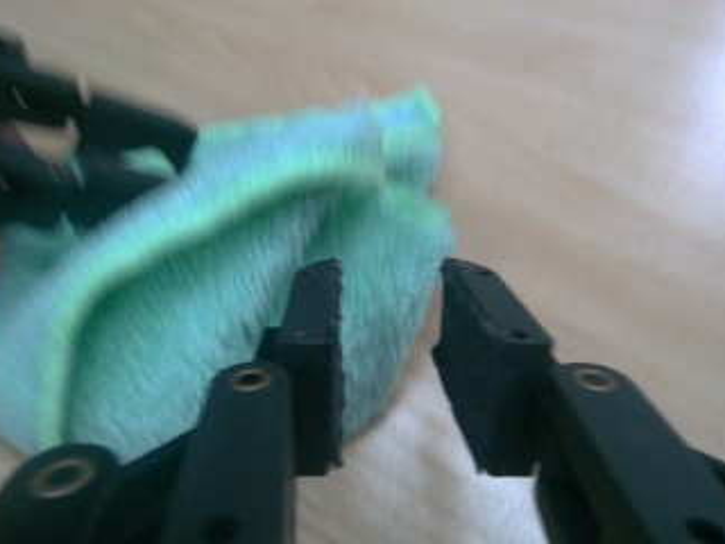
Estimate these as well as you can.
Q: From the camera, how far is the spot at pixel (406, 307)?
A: 14.0 cm.
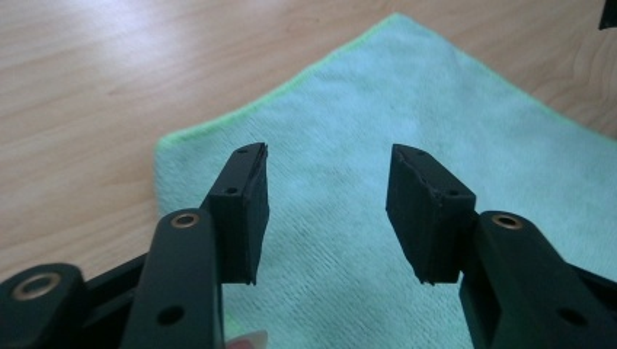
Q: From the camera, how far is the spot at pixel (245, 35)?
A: 22.0 cm.
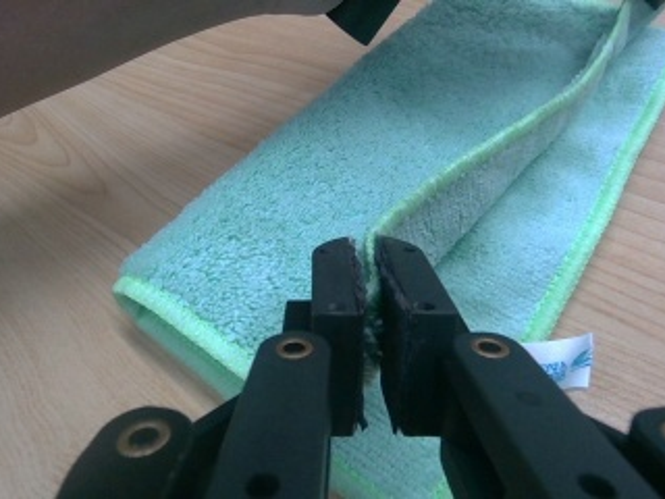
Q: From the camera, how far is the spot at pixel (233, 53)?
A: 28.2 cm.
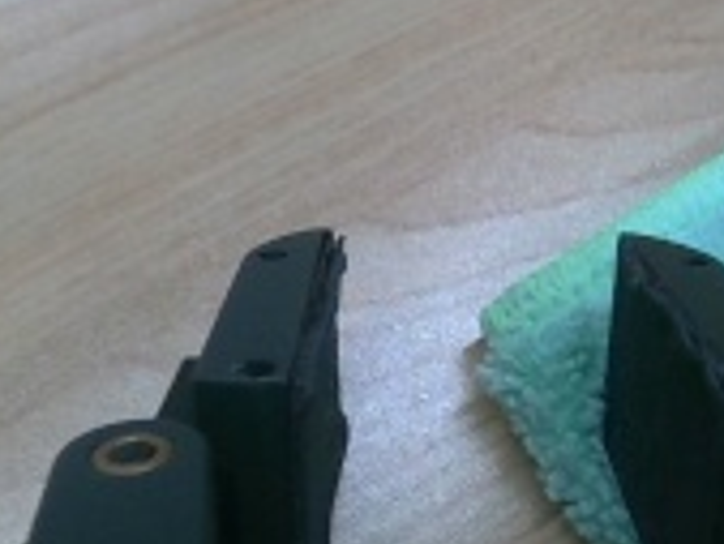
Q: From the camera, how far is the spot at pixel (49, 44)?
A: 13.7 cm.
